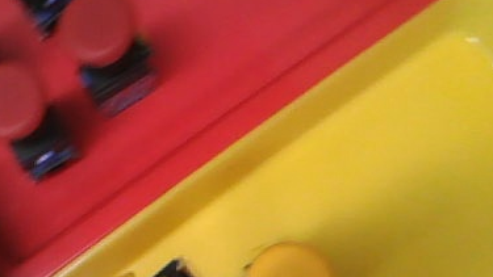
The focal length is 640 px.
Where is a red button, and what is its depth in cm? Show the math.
Location: (7, 108)
Edge pixels: (7, 63), (7, 138)
Apparent size = 138 - 63 = 75 px
True size ~ 3.6 cm
Distance = focal length * true size / apparent size = 640 * 3.6 / 75 = 30.7 cm
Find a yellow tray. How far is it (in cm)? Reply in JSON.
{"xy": [422, 167], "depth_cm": 35.1}
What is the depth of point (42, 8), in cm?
36.3
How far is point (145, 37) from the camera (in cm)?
38.3
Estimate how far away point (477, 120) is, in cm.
35.5
